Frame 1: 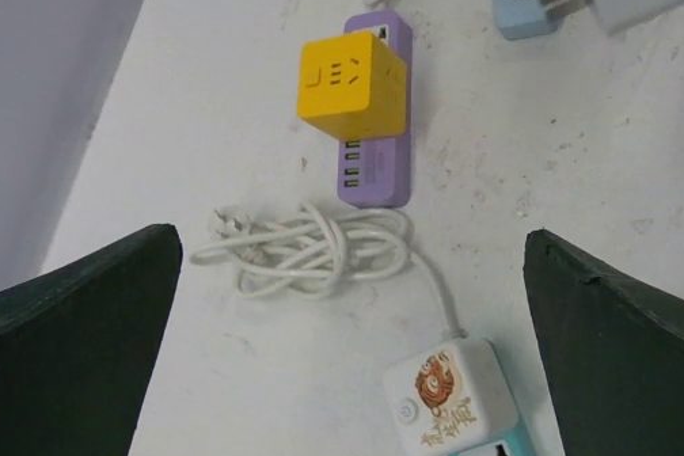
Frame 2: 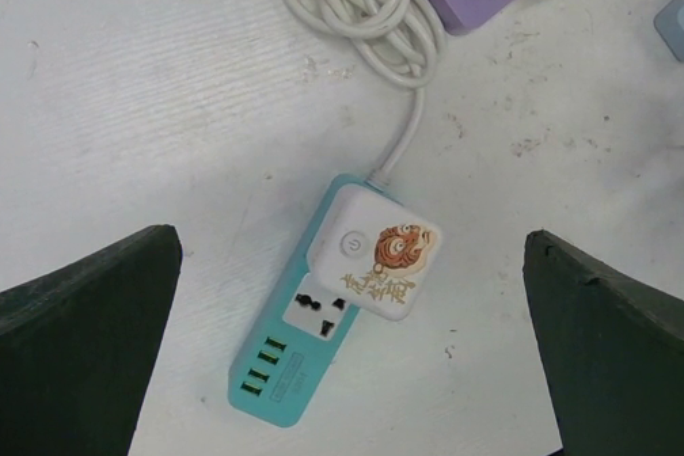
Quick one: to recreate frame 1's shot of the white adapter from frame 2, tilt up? yes
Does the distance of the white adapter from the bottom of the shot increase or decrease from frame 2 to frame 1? decrease
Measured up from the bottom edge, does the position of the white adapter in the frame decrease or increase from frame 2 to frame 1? decrease
